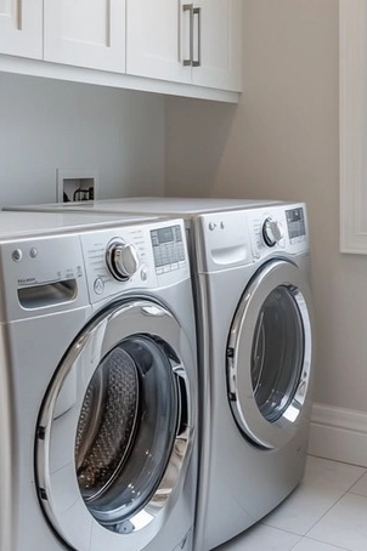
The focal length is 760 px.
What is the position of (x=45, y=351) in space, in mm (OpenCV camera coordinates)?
(-233, 126, 1271)

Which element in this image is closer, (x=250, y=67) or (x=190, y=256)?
(x=190, y=256)

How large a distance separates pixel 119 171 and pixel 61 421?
4.84ft

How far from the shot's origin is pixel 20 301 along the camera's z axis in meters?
1.23

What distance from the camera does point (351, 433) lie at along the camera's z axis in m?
2.59

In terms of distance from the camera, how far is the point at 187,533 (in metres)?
1.77

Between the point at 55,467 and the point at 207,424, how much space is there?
59 centimetres

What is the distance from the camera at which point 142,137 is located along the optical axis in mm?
2763

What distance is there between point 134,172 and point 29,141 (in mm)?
589

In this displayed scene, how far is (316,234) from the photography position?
259 centimetres

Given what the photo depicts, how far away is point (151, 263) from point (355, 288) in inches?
45.6

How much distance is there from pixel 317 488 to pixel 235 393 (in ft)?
2.18

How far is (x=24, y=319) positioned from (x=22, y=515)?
32 cm

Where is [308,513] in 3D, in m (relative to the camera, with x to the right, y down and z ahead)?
(0.34, 0.65, 2.21)

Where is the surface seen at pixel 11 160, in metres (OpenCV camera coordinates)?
(-0.50, -0.34, 2.15)

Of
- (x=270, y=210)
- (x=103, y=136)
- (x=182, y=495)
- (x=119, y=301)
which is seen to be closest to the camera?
(x=119, y=301)

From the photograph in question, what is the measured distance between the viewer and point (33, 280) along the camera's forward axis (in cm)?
125

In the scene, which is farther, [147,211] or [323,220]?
[323,220]

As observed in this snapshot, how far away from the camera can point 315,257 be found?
8.54 ft

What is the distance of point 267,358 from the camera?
220 cm

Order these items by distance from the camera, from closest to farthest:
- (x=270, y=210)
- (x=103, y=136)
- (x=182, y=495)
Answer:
1. (x=182, y=495)
2. (x=270, y=210)
3. (x=103, y=136)

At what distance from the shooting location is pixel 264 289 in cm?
198

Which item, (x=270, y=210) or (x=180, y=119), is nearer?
(x=270, y=210)
